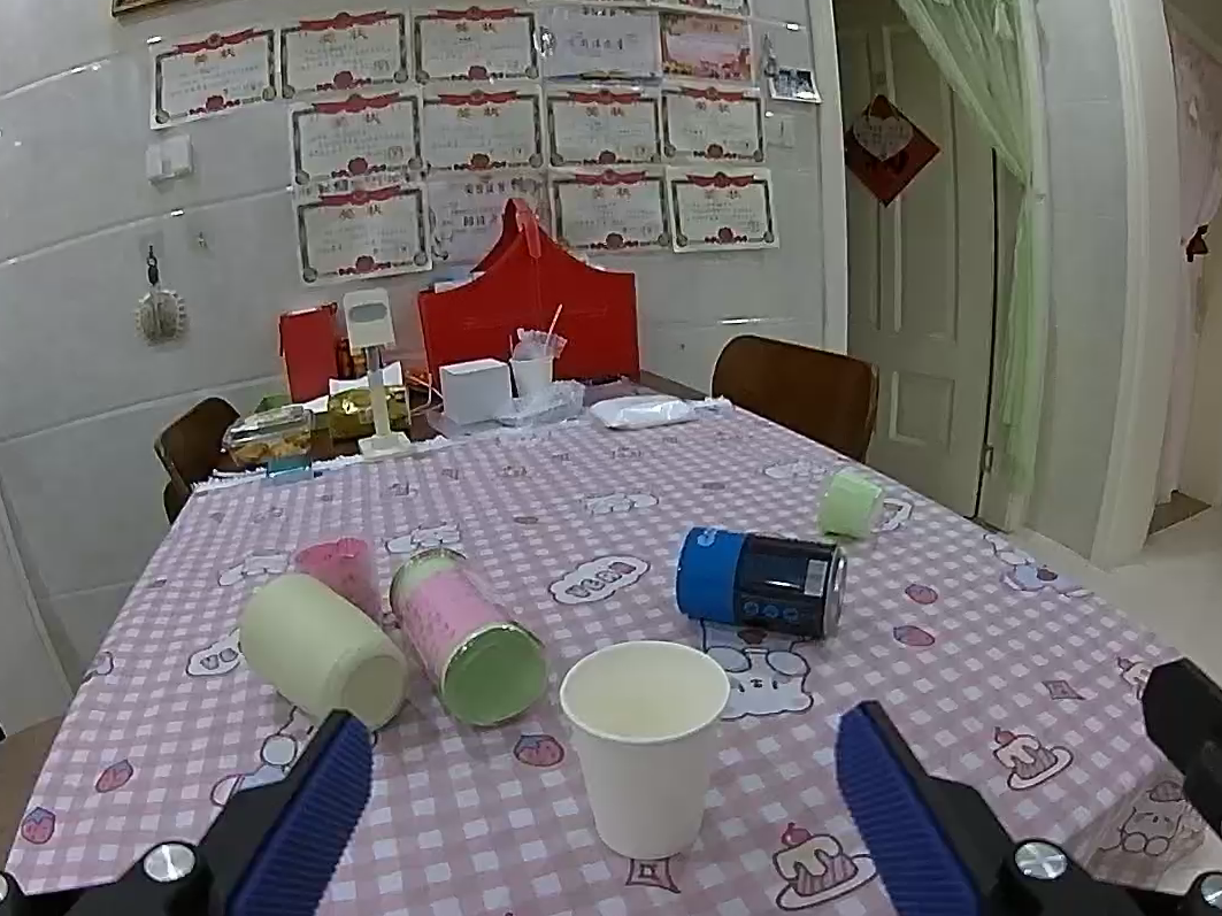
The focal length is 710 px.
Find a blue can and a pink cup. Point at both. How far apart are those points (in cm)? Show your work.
Blue can: at (762, 582), depth ≈ 46.9 cm
Pink cup: at (339, 564), depth ≈ 49.4 cm
Gap in the image plane ≈ 30.0 cm
Depth gap = 49.4 − 46.9 = 2.5 cm
Straight-line distance = √(gap in the image plane² + depth gap²) = √(30.0² + 2.5²) = 30.1 cm
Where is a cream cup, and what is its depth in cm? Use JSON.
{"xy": [322, 651], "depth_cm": 38.5}
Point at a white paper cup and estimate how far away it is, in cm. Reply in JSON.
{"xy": [647, 748], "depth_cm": 27.2}
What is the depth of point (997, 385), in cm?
219.1
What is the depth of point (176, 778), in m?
0.36
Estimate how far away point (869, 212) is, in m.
2.31
